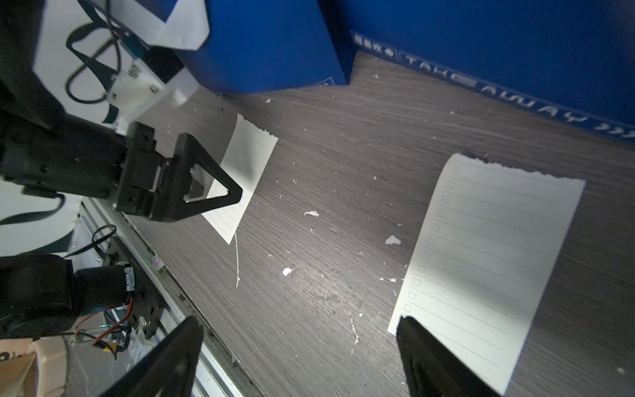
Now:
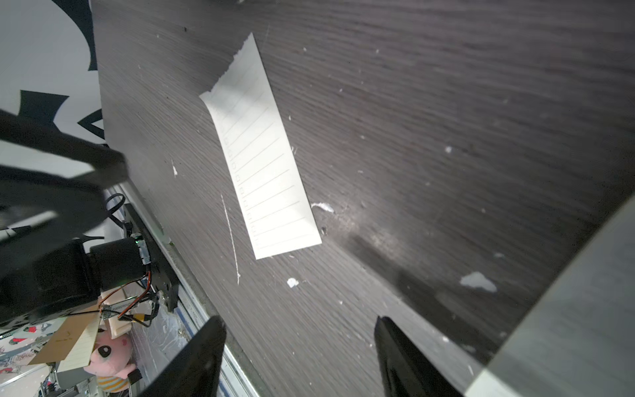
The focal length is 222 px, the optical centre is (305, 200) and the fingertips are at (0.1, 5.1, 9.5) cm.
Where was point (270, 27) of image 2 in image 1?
[284, 116]
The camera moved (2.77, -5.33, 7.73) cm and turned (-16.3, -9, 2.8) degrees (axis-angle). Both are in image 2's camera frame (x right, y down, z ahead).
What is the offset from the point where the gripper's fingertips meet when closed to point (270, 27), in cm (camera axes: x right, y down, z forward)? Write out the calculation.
In image 1: (284, 116)
Lens distortion: small
Corrected for the turn = (284, 116) rotated by (16.3, 9, -2.8) degrees = (312, 34)
Disparity in x = 312 − 270 = 42 px
Pixels from centre = 312 − 305 = 7 px
Depth = (focal length × move right − pixels from centre × move ahead) / disparity = (222 × 2.77 − 7 × 7.73) / 42 = (614.94 − 54.11) / 42 = 560.83 / 42 = 13.4 cm
Right of the camera ≈ -2.1 cm
Down from the camera ≈ -9.7 cm
Offset = (right, down, depth) − fingertips = (-2.1, -9.7, 13.4) − (0.1, 5.1, 9.5) = (-2.2, -14.8, 3.9) cm
Would closing now pinch that exact spot? no
